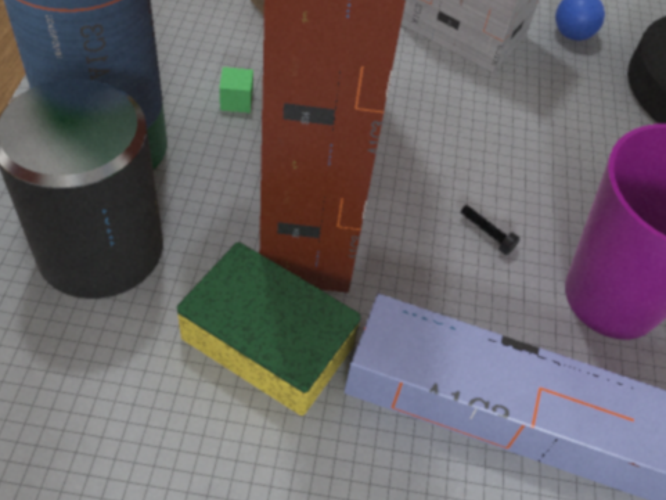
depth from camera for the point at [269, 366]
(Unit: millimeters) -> 410 millimeters
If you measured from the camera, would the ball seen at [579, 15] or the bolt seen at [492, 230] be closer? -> the bolt
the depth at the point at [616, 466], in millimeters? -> 403 millimeters
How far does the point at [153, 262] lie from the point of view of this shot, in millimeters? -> 468 millimeters
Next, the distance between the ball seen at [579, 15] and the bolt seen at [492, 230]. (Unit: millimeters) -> 225 millimeters
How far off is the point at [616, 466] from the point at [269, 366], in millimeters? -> 188 millimeters
